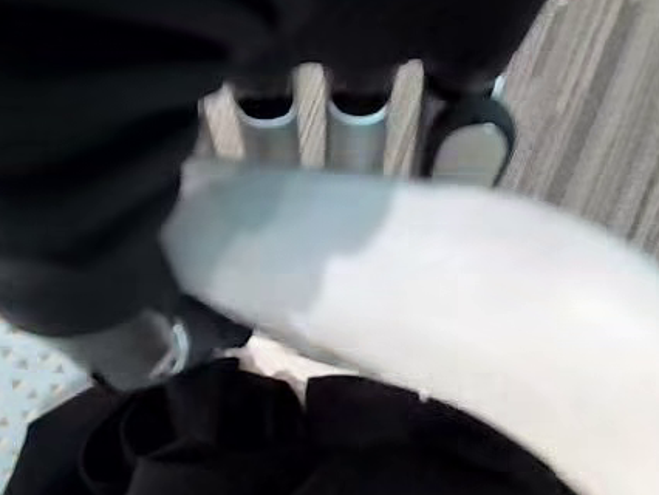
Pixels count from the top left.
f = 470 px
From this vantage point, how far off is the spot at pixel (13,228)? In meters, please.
0.059 m.
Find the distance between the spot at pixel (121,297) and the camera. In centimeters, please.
8.1 cm.
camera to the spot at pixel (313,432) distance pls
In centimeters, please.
13.9 cm.
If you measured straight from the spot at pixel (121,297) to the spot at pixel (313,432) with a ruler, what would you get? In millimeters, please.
81 mm.
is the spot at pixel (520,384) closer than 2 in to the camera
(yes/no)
No.
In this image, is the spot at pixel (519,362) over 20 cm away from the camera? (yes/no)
No.
